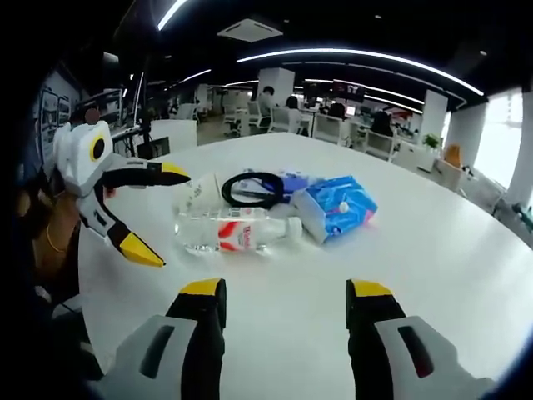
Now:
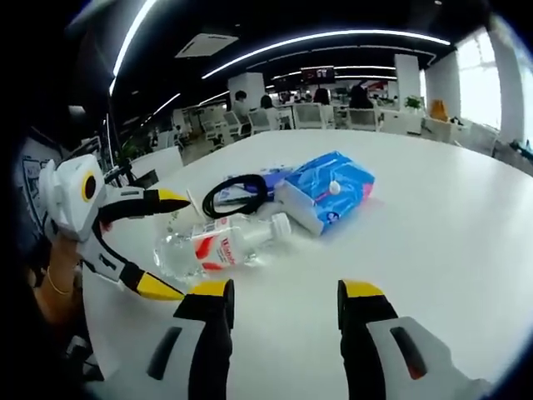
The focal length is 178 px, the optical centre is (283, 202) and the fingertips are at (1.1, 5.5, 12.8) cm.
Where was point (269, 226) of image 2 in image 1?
[285, 225]
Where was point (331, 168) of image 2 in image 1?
[344, 191]
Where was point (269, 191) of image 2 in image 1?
[285, 193]
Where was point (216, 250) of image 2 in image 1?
[237, 234]
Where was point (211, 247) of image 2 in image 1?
[234, 231]
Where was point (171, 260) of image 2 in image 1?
[189, 232]
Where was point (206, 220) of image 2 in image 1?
[224, 204]
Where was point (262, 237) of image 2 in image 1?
[277, 233]
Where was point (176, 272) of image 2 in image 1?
[189, 243]
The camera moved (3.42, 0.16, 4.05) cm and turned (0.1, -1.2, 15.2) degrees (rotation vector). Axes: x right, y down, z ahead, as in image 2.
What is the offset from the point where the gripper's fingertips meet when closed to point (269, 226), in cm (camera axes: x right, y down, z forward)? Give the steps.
Same point in image 1: (285, 225)
Lens distortion: small
Without the rotation = (285, 225) rotated by (-0.1, 1.2, -15.2) degrees = (295, 224)
Shift in x = 295 − 269 = 26 px
Pixels from centre = 295 − 283 = 12 px
Depth = (focal length × move right − pixels from centre × move ahead) ÷ shift = (178 × 3.42 − 12 × 4.05) ÷ 26 = (608.76 − 48.6) ÷ 26 = 560.16 ÷ 26 = 21.5 cm
Right of the camera = (x − centre x) × depth ÷ focal length = (269 − 283) × 21.5 ÷ 178 = -1.7 cm
Down from the camera = (y − centre y) × depth ÷ focal length = (226 − 202) × 21.5 ÷ 178 = 2.9 cm
From the fingertips = (right, down, depth) − fingertips = (-1.7, 2.9, 21.5) − (1.1, 5.5, 12.8) = (-2.8, -2.6, 8.7) cm
Between the fingers? no
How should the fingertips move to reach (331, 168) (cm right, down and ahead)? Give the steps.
Same point in image 1: (344, 191)
Lens distortion: too large to triangulate
Estimated depth ≈ 23.6 cm
Right of the camera ≈ 6.6 cm
Down from the camera ≈ -4.6 cm
From the fingertips = (right, down, depth) − fingertips = (6.6, -4.6, 23.6) − (1.1, 5.5, 12.8) = (5.5, -10.1, 10.8) cm
Between the fingers? no
